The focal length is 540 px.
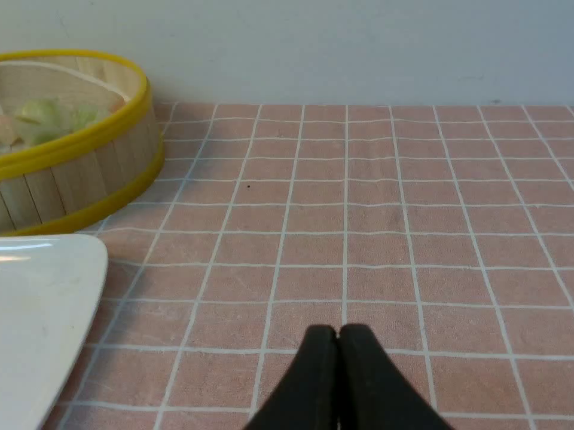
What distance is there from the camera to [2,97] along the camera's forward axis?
55.8 centimetres

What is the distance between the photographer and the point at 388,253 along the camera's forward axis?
0.386 metres

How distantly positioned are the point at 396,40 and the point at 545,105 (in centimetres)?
18.0

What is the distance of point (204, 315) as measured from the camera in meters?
0.347

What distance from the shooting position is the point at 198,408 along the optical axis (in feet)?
0.950

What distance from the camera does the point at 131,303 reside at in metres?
0.360

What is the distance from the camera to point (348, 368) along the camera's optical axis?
95mm

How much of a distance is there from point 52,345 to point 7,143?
9.33 inches

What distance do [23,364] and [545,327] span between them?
305 millimetres

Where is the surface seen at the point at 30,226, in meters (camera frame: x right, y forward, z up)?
(-0.189, 0.416, -0.009)

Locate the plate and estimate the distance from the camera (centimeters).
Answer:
(3, 322), 34.7 centimeters

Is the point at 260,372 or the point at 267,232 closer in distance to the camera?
the point at 260,372

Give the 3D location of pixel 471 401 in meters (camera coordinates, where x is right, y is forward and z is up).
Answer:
(0.097, 0.279, -0.098)

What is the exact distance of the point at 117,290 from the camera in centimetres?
37.2

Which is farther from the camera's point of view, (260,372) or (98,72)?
(98,72)

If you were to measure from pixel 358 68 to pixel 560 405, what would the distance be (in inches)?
16.07

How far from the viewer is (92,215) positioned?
0.440m

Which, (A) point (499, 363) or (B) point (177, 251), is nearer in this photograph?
(A) point (499, 363)
